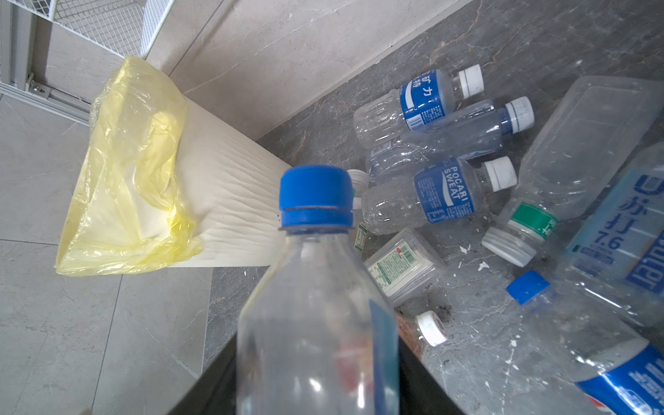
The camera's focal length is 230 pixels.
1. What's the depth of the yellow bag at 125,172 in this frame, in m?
0.22
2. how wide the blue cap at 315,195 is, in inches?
1
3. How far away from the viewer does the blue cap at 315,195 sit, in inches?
3
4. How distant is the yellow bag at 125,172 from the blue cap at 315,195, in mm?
239
